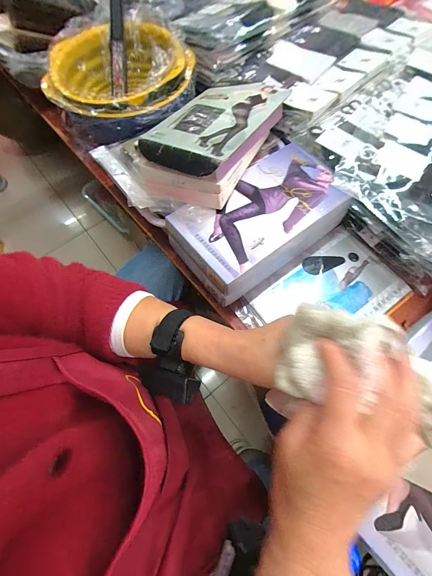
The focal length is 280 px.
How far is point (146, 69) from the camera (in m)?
0.51
